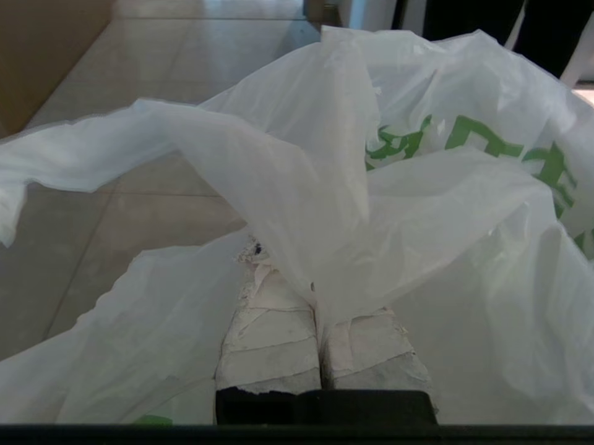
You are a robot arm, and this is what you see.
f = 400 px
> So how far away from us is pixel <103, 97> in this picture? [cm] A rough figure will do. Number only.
140
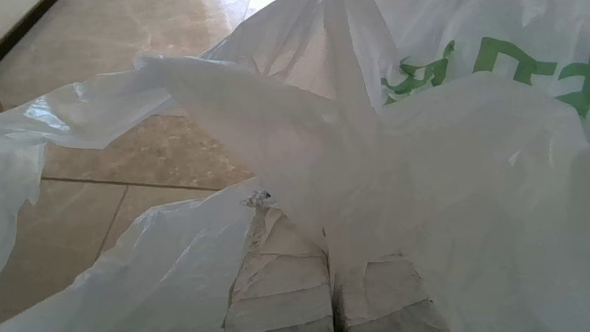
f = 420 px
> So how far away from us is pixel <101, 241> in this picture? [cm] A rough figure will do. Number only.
87
